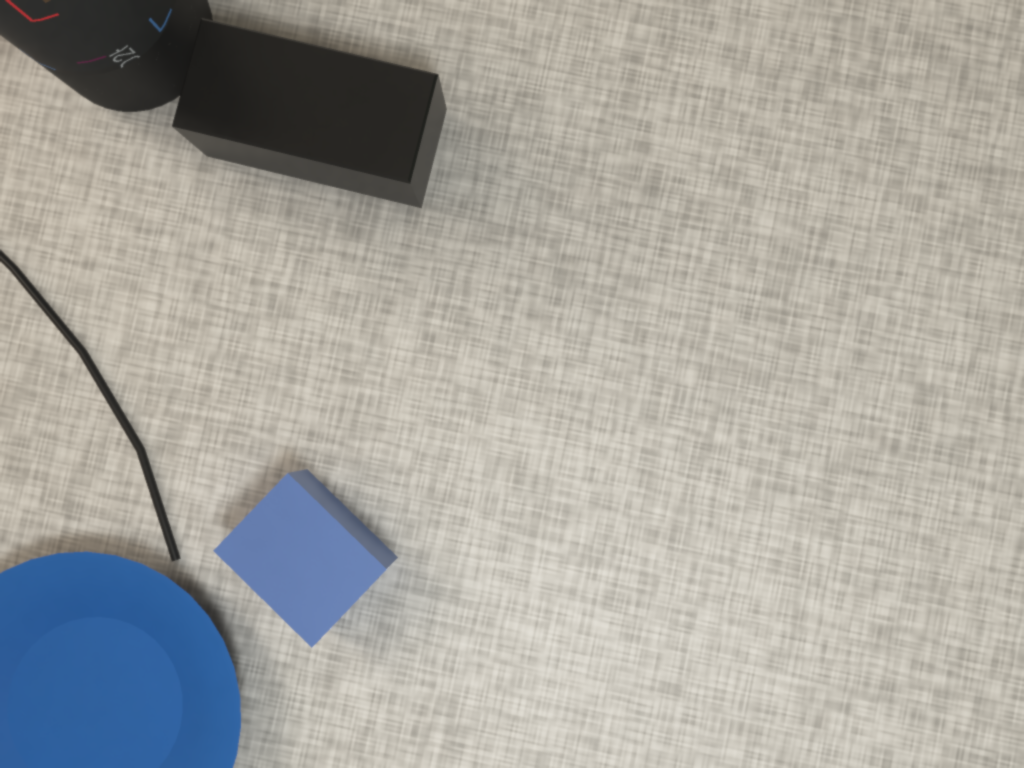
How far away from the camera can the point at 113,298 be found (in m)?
0.375

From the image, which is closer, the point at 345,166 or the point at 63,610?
the point at 345,166

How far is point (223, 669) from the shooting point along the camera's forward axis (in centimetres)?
34.8

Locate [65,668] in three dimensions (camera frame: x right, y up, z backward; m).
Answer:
(-0.198, -0.126, -0.363)

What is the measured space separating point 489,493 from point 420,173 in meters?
0.144

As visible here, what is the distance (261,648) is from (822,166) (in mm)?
335

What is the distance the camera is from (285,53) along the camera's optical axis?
1.111 ft

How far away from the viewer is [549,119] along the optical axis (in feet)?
1.235

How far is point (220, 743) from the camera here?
348 millimetres

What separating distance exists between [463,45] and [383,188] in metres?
0.083

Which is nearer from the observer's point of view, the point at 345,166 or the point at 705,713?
the point at 345,166

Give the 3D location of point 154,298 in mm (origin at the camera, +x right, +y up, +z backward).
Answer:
(-164, 39, -375)

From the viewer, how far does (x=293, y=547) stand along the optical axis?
337mm

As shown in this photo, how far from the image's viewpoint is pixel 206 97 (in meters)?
0.338

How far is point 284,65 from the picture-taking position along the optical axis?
33.8 cm

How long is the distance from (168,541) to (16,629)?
7.4 cm

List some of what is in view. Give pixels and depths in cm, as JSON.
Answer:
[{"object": "block", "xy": [311, 112], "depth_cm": 33.7}]
